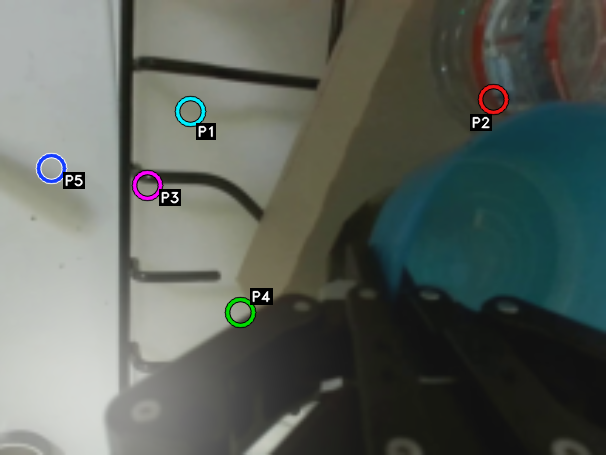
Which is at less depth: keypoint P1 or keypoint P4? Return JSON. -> {"estimate": "keypoint P1"}
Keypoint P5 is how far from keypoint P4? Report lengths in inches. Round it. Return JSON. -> {"estimate_in": 6}
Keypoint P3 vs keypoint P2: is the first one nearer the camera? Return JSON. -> {"estimate": false}
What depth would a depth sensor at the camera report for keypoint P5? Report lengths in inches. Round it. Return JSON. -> {"estimate_in": 11}
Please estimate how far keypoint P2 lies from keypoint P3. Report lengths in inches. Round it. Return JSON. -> {"estimate_in": 8}
